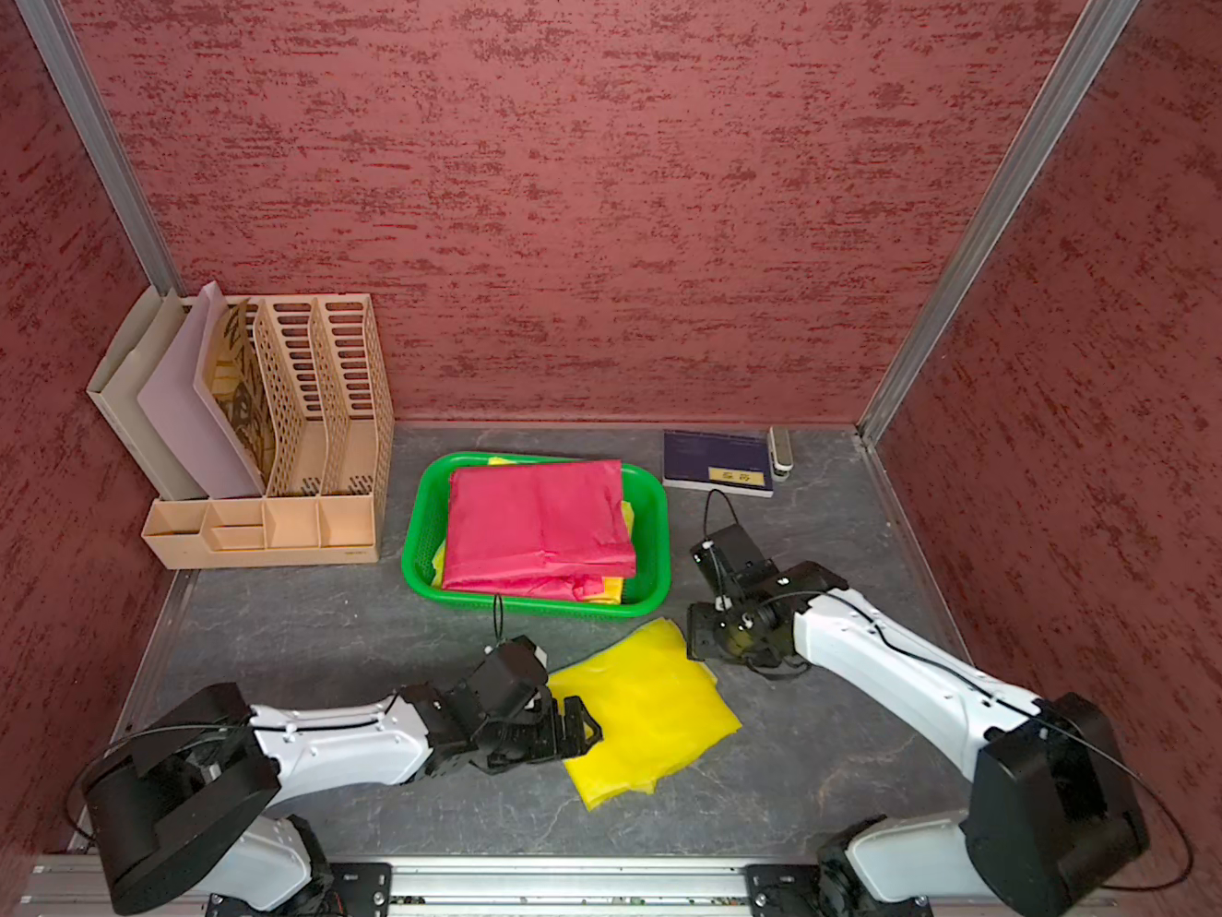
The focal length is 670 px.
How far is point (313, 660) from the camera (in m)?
0.937
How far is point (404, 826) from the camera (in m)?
0.807
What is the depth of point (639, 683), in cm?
90.9
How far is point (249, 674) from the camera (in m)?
0.932
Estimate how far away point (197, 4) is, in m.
0.756
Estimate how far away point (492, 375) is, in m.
1.181
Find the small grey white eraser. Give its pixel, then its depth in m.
(777, 470), 1.143 m
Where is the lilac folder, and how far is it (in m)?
(180, 402), 0.919 m
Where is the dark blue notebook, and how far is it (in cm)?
(709, 463), 116.7 cm
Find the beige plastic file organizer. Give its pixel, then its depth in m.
(329, 439), 1.179 m
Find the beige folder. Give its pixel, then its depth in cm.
(115, 388), 85.5 cm
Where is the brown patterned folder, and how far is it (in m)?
(238, 377), 1.014 m
